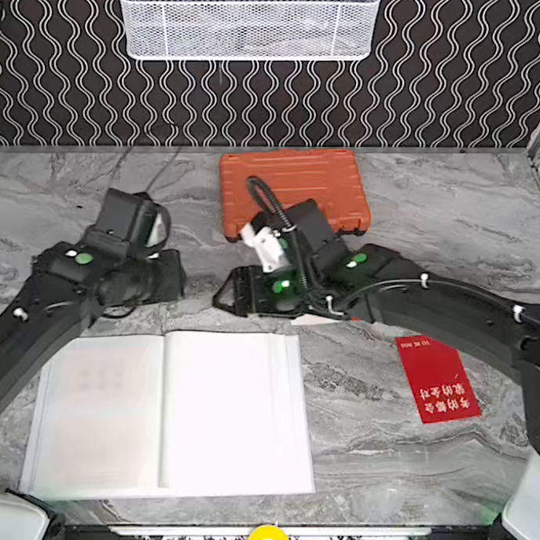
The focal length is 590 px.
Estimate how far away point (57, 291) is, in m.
0.56
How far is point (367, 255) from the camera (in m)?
0.67
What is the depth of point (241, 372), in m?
0.92
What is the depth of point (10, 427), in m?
0.88
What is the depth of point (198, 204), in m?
1.14
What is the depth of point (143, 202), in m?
0.66
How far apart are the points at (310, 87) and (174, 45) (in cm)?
34.5
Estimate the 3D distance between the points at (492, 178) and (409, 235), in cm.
24.1
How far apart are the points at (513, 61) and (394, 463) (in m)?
0.76
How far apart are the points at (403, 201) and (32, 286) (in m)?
0.79
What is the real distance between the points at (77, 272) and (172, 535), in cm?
43.8
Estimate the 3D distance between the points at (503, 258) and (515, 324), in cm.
61.7
